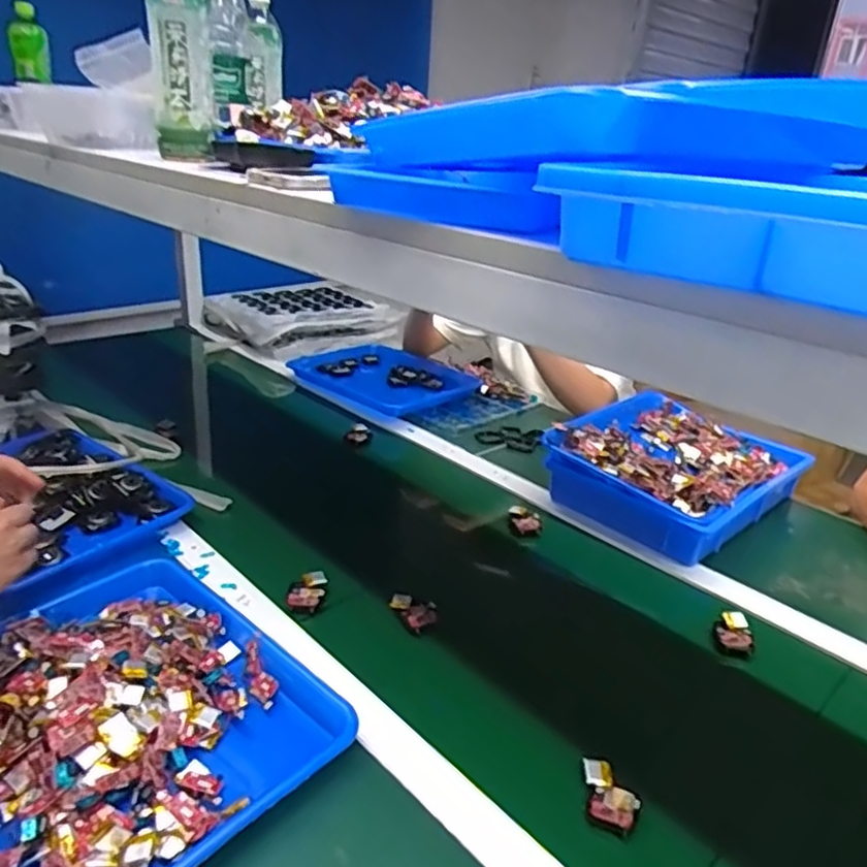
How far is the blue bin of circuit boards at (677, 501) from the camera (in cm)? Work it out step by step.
Edges: (551, 429), (765, 515)
True span ≈ 33.5 cm
Apparent span = √((765 − 551)² + (515 − 429)²) = 231 px
Focal length ≈ 680 px
Depth = focal length × true span ÷ apparent span = 680 × 33.5 ÷ 231 = 98.6 cm
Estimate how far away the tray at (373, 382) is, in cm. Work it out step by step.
Edges: (289, 364), (480, 385)
True span ≈ 38.1 cm
Apparent span = √((480 − 289)² + (385 − 364)²) = 192 px
Depth = focal length × true span ÷ apparent span = 680 × 38.1 ÷ 192 = 134.9 cm
